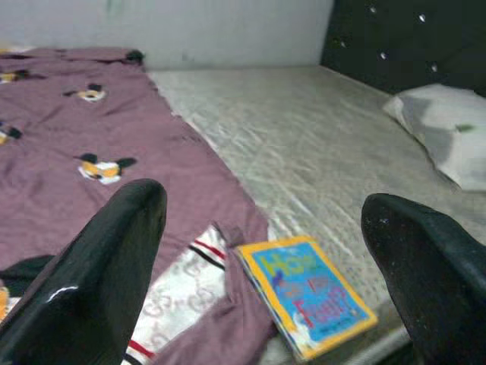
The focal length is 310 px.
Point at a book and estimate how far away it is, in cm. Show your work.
Location: (307, 293)
Edge pixels: (280, 239), (339, 344)
Size in the image = sqrt((339 - 280)^2 + (344 - 239)^2) = 120 px
Actual size: about 18.2 cm
Distance from the camera = focal length * actual size / size in the image = 310 * 18.2 / 120 = 47.0 cm
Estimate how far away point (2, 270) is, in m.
0.45
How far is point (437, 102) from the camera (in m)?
1.02
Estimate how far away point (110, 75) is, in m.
1.13
